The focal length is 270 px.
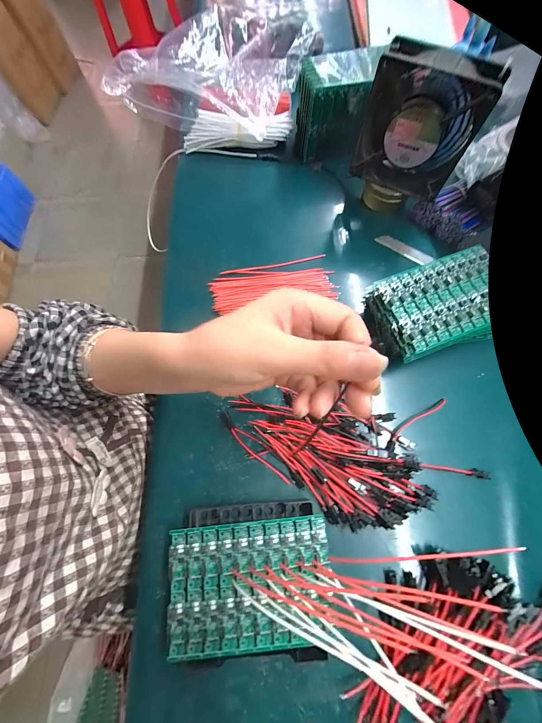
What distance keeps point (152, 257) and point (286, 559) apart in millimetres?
1252

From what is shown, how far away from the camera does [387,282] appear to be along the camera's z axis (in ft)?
0.962

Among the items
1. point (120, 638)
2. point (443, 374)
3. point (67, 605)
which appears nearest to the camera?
point (67, 605)

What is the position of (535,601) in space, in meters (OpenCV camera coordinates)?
(0.237, 0.214, 0.239)

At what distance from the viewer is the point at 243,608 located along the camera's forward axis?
0.224m

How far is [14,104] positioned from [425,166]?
2174 millimetres

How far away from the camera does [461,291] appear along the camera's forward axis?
0.288 m

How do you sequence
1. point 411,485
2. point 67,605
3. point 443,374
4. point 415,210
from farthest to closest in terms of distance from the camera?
1. point 415,210
2. point 443,374
3. point 411,485
4. point 67,605

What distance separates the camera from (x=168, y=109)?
0.411 m

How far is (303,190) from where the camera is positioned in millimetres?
472

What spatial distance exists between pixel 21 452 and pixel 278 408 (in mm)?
212

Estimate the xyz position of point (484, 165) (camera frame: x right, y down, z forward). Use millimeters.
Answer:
(280, -256, 351)

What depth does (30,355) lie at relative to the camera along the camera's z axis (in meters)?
0.229

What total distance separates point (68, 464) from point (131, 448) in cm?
10.5

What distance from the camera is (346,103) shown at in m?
0.348

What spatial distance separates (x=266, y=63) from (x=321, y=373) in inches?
21.91

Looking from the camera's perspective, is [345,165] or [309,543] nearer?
[309,543]

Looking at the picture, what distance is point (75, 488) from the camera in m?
0.224

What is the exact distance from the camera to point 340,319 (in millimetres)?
162

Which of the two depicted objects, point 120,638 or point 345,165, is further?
point 120,638

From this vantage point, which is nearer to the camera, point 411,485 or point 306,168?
point 411,485

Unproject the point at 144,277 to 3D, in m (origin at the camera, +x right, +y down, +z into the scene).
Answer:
(-0.584, -0.388, 1.232)

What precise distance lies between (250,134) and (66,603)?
55.9 cm
